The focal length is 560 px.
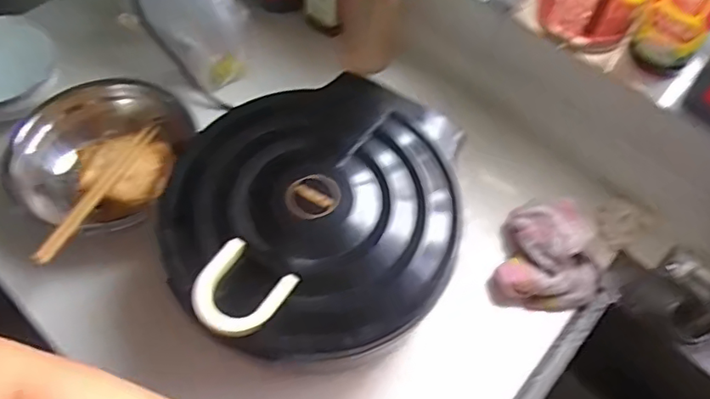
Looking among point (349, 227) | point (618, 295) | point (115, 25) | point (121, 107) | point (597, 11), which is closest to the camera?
point (349, 227)

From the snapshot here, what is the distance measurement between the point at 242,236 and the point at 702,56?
1.755 ft

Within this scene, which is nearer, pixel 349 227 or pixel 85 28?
pixel 349 227

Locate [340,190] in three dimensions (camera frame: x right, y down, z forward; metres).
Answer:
(-0.015, -0.009, 0.544)

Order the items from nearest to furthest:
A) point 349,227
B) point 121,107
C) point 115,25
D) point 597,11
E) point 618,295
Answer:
point 349,227, point 597,11, point 618,295, point 121,107, point 115,25

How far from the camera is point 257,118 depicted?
1.972 ft

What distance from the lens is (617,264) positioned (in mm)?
676

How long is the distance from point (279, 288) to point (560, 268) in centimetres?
32.2

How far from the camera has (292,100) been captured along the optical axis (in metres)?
0.624

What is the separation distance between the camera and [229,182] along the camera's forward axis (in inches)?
22.54

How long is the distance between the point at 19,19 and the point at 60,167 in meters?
0.275

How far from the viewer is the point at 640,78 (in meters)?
0.688

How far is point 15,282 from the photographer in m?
0.648

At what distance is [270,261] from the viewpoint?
51.5cm

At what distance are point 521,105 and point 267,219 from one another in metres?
0.519

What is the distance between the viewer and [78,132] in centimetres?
72.4

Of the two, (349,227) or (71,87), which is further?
(71,87)

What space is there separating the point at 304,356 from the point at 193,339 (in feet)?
0.608

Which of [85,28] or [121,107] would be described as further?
[85,28]

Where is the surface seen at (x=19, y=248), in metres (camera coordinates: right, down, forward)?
(-0.396, 0.058, 0.658)

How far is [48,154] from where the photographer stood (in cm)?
66.7

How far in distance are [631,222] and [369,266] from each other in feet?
1.186

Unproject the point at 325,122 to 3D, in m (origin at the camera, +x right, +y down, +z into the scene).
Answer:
(-0.032, -0.085, 0.614)
